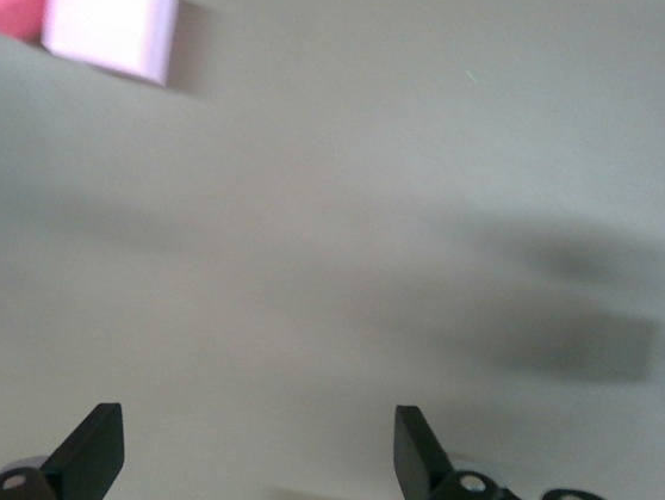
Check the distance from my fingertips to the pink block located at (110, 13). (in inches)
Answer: 10.3 in
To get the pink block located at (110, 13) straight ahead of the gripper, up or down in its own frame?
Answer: up
